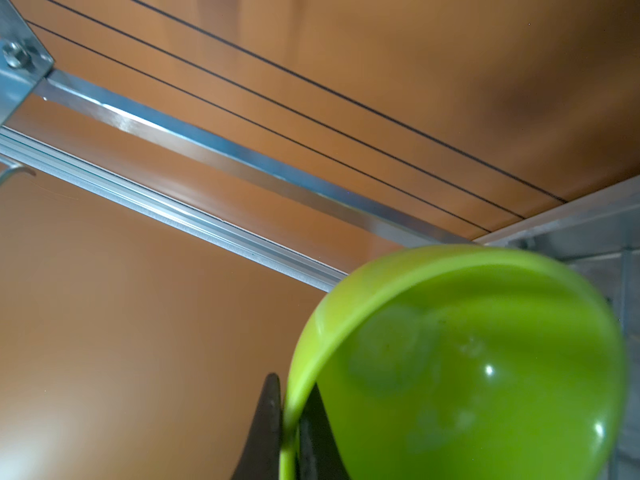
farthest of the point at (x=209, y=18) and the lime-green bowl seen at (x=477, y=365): the point at (x=209, y=18)
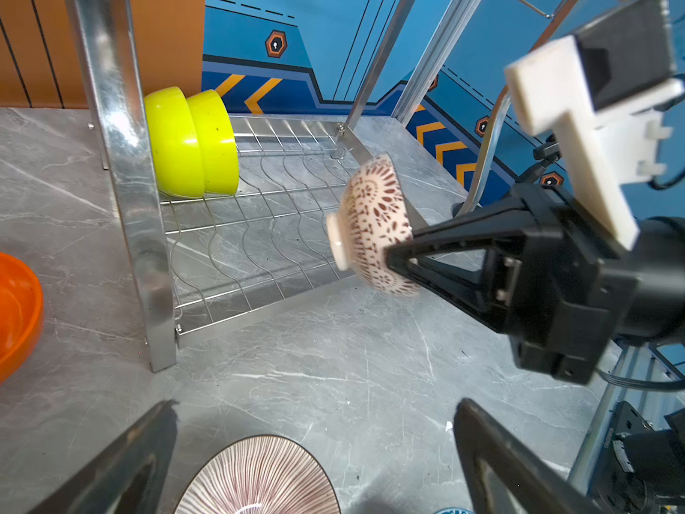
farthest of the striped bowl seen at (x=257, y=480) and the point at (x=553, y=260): the striped bowl seen at (x=257, y=480)
